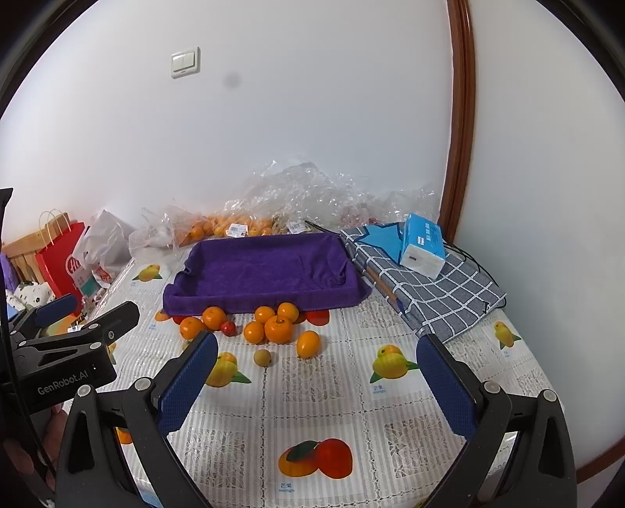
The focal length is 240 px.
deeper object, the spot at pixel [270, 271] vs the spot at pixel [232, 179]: spot at pixel [232, 179]
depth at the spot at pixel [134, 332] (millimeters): 335
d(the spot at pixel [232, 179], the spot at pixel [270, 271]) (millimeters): 331
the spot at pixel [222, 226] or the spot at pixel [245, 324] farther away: spot at pixel [222, 226]
